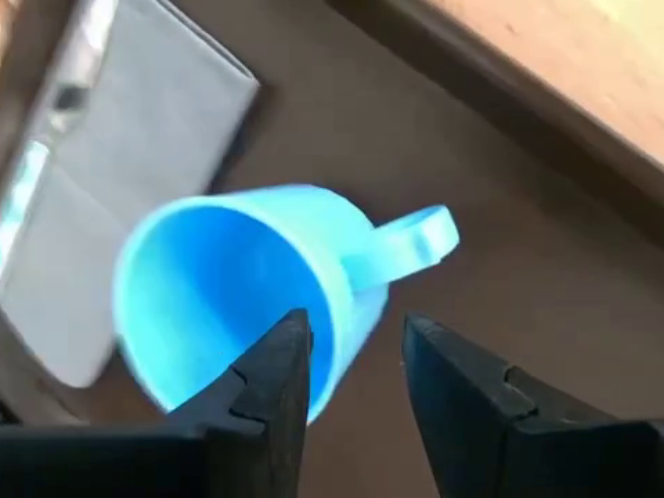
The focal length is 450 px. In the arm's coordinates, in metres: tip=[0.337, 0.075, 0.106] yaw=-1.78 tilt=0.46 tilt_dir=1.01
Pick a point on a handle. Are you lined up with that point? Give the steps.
Handle: at (414, 237)
Going straight down, the gripper lands at: (400, 287)
Offset right in the picture ~ 0.003 m
Offset up in the picture ~ 0.017 m
Picture right, in the arm's axes = (cos(yaw), sin(yaw)) = (cos(-1.78), sin(-1.78)) = (-0.208, -0.978)
Picture up, in the arm's axes = (-sin(yaw), cos(yaw)) = (0.978, -0.208)
Move = offset right * picture right + offset up * picture up = 0.003 * (-0.208, -0.978) + 0.017 * (0.978, -0.208) = (0.016, -0.006) m
Target = tip + move = (0.337, 0.075) + (0.016, -0.006) = (0.353, 0.069) m
Length of the move = sqrt(0.016**2 + (-0.006)**2) = 0.017 m
Lined up (within 0.02 m)? 0.017 < 0.02, so yes
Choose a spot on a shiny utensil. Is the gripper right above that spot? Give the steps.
Shiny utensil: at (21, 208)
Going straight down, the gripper lands at: (400, 287)
Offset right in the picture ~ -0.262 m
Offset up in the picture ~ 0.008 m
Picture right, in the arm's axes = (cos(yaw), sin(yaw)) = (cos(-1.78), sin(-1.78)) = (-0.208, -0.978)
Picture up, in the arm's axes = (-sin(yaw), cos(yaw)) = (0.978, -0.208)
Move = offset right * picture right + offset up * picture up = -0.262 * (-0.208, -0.978) + 0.008 * (0.978, -0.208) = (0.062, 0.255) m
Target = tip + move = (0.337, 0.075) + (0.062, 0.255) = (0.399, 0.330) m
Length of the move = sqrt(0.062**2 + 0.255**2) = 0.262 m
Lined up (within 0.02 m)? 0.262 >= 0.02, so no
